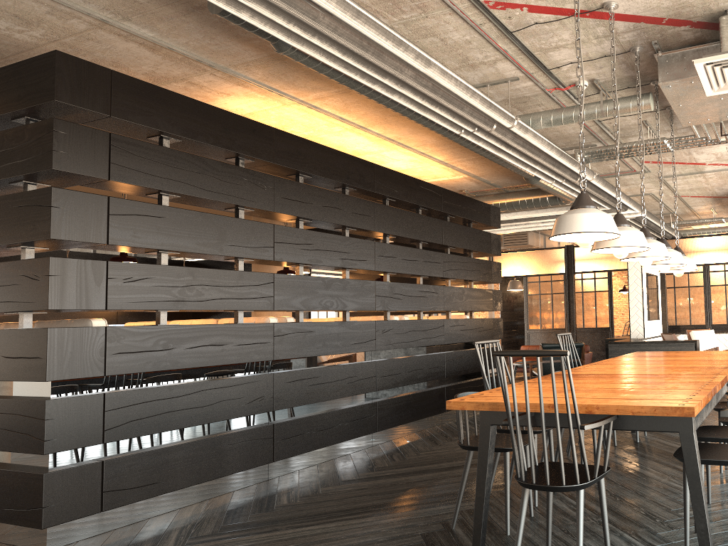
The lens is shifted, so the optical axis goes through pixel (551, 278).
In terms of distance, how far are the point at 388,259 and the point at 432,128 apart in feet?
5.19

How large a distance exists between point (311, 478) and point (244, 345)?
3.72ft

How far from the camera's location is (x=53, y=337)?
3.21 metres

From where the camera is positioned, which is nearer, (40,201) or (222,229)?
(40,201)

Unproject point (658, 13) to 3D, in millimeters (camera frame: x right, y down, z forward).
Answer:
(684, -1711, 3807)

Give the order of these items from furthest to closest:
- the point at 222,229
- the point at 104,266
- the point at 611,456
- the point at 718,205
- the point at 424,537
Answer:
the point at 718,205 > the point at 611,456 > the point at 222,229 > the point at 104,266 > the point at 424,537

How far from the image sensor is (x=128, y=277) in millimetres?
3589

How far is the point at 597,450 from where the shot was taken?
2548mm

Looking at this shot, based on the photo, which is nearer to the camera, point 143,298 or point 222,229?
point 143,298

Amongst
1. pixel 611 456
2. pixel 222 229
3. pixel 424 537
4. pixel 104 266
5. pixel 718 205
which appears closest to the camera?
pixel 424 537

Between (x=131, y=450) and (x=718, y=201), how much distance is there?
8.91 metres

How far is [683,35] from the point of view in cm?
413

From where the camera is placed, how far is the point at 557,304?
14.0 m

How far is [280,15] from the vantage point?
118 inches

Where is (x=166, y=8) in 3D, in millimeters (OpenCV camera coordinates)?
(-2328, -1630, 3569)

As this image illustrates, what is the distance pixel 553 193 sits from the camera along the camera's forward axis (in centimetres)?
748

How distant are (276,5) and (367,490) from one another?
310 centimetres

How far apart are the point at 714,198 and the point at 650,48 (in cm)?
604

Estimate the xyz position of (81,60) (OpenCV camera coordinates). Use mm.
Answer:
(-2716, -1259, 3412)

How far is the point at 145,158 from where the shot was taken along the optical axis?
3724 millimetres

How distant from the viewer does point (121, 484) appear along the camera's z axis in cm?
349

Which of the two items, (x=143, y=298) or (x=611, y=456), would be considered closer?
(x=143, y=298)

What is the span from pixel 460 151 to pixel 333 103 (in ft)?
5.93
